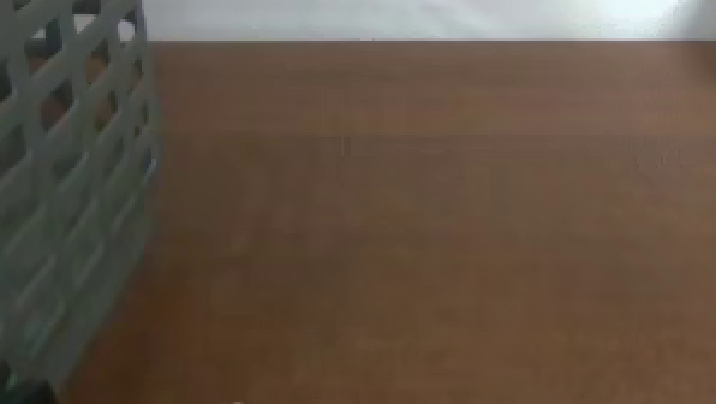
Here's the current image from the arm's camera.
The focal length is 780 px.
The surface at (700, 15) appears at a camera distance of 580 millimetres.
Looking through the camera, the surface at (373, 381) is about 337 millimetres away.
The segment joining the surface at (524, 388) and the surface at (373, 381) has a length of 64 millimetres.
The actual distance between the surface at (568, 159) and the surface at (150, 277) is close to 244 millimetres.
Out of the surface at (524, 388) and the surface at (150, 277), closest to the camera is the surface at (524, 388).
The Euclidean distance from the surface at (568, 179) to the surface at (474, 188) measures 55 millimetres.
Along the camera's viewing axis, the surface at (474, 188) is 448 millimetres out.
